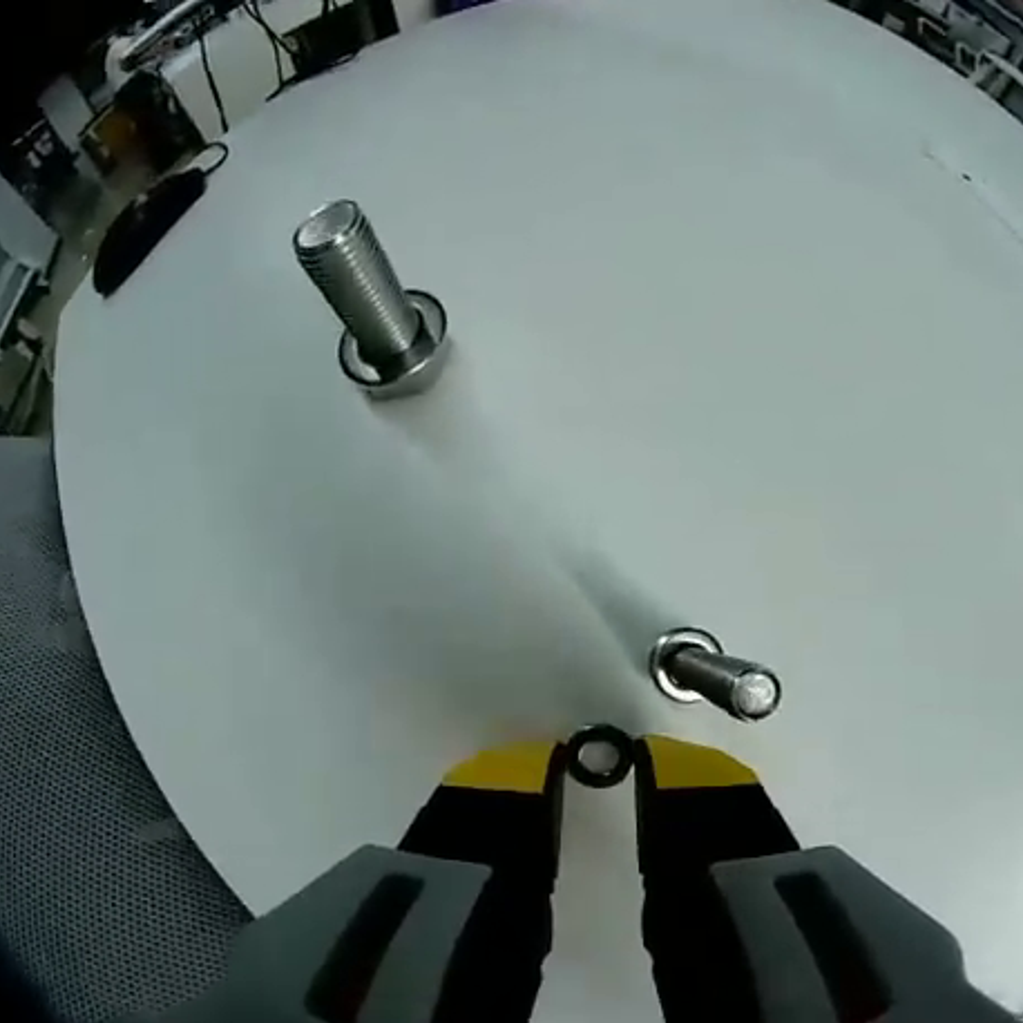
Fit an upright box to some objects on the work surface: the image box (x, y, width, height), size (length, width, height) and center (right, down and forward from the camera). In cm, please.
1. silver metal bolt: [293, 201, 154, 197]; [3.5, 3.0, 6.7]; [-3.8, -5.3, 12.1] cm

